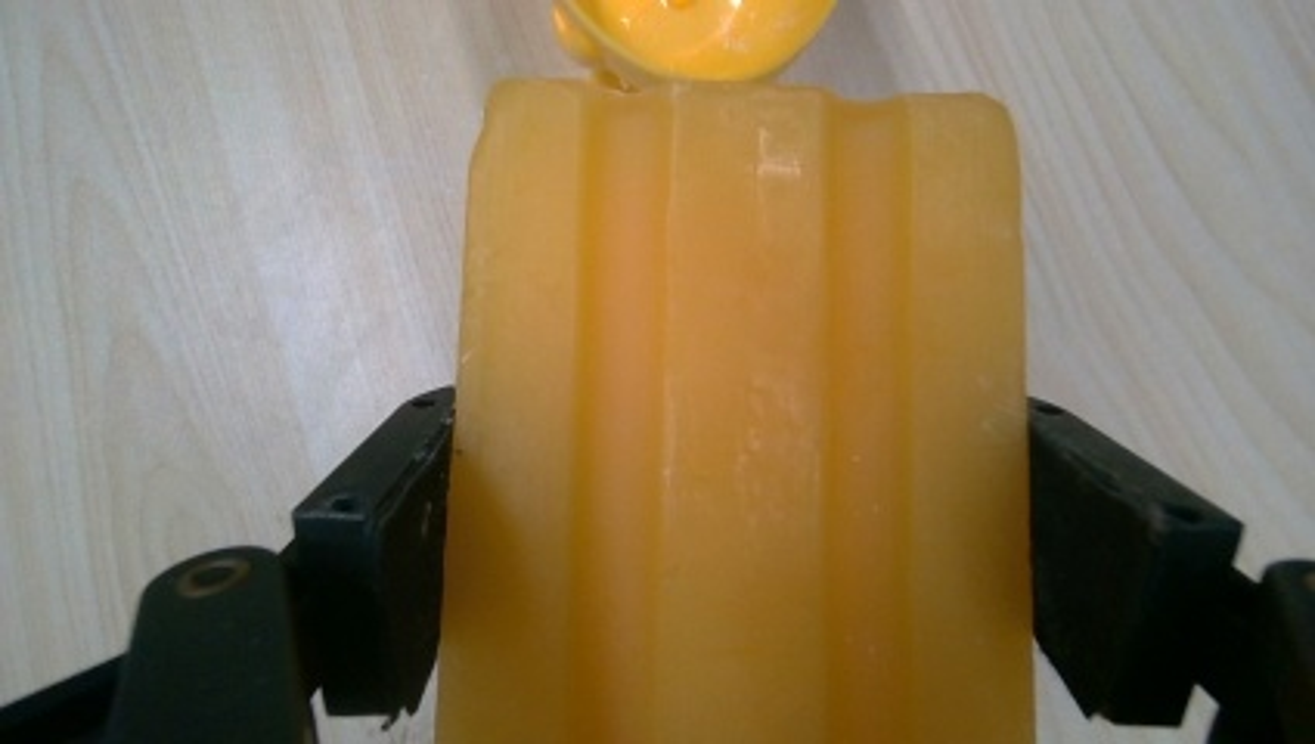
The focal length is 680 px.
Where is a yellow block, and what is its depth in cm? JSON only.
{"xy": [736, 513], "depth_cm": 7.8}
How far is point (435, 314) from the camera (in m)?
0.178
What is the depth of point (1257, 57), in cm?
19.7
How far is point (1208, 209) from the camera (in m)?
0.190
